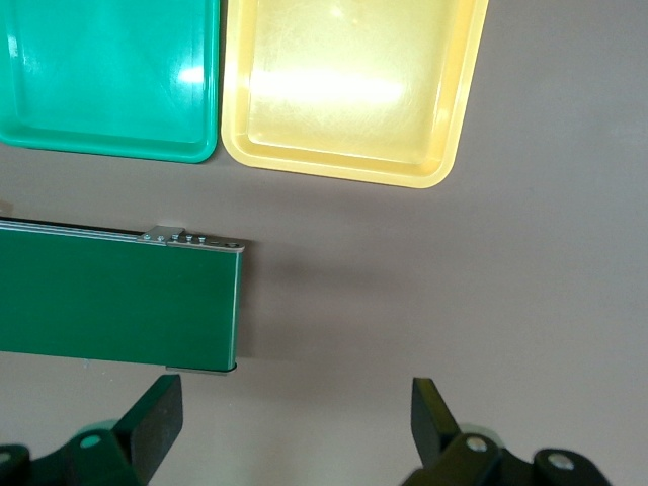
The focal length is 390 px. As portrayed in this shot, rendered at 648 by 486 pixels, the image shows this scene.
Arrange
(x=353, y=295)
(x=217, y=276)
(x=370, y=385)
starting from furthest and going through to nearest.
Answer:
1. (x=370, y=385)
2. (x=353, y=295)
3. (x=217, y=276)

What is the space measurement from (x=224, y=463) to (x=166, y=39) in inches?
22.95

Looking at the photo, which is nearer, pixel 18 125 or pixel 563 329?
pixel 18 125

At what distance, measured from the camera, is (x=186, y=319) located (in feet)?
1.476

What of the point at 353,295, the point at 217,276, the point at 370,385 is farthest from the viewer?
the point at 370,385

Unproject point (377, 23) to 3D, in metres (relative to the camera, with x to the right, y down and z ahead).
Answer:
(0.056, -0.243, 0.429)

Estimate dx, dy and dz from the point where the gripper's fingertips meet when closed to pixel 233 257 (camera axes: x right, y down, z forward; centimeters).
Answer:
(-9.2, -4.5, 27.0)

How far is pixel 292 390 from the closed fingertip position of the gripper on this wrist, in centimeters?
42.3

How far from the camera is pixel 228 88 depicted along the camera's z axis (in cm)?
42.2

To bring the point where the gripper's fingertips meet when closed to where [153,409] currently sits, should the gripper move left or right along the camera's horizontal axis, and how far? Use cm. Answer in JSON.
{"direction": "left", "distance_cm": 4.5}

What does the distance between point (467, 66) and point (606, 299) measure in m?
0.368

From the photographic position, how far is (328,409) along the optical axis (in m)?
0.568

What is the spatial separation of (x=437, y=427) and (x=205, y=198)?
422 millimetres

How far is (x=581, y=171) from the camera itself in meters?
0.479

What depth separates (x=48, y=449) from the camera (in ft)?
1.894

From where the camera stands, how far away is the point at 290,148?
463mm

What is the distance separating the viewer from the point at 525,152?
1.546 feet

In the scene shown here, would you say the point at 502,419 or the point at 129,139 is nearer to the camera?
the point at 129,139

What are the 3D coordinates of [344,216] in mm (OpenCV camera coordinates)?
(23, -35, 489)

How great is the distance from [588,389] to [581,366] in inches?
1.70

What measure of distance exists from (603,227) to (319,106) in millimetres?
393

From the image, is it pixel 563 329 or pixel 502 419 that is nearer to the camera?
pixel 563 329

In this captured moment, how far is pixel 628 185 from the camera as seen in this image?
0.486m

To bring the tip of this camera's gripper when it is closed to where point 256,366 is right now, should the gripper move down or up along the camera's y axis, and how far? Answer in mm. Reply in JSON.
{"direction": "down", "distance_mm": 110}

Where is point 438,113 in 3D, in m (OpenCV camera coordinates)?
(0.131, -0.152, 0.455)

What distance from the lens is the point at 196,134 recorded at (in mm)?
457

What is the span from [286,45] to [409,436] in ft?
1.835
